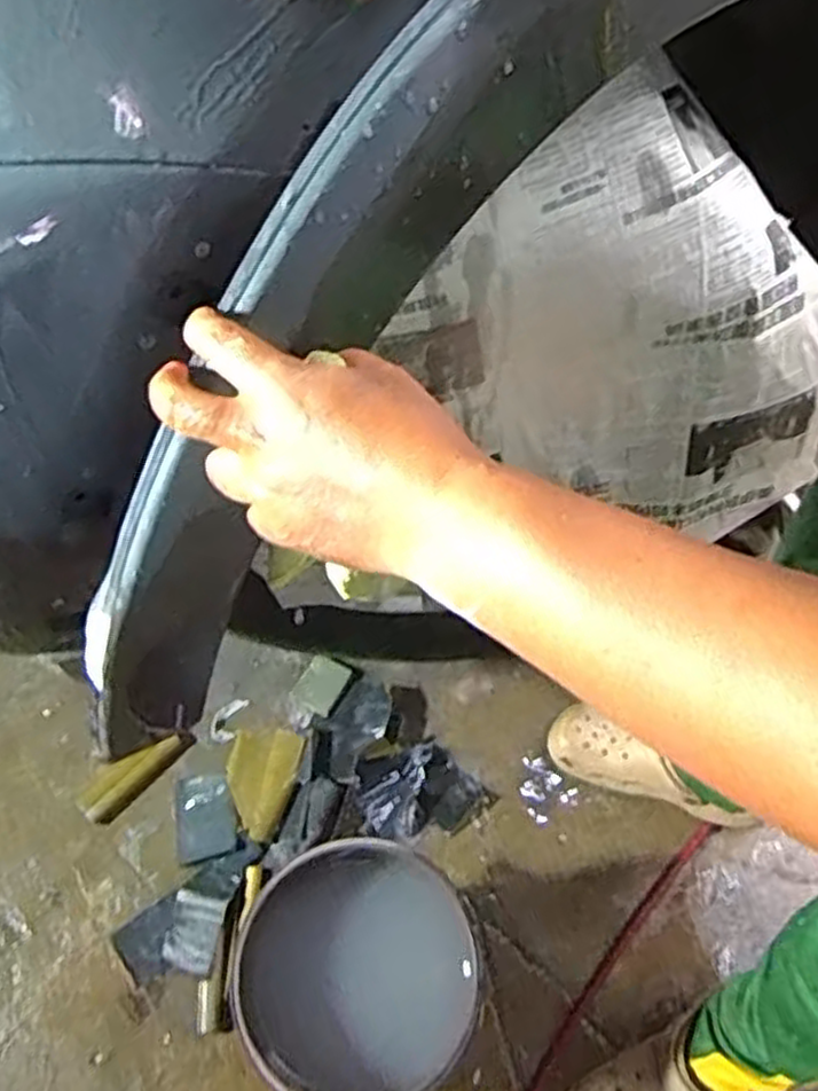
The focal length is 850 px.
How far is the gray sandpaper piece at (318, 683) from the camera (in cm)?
118.3
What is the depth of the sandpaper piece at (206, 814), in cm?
108.8
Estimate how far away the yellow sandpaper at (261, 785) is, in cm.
110.0
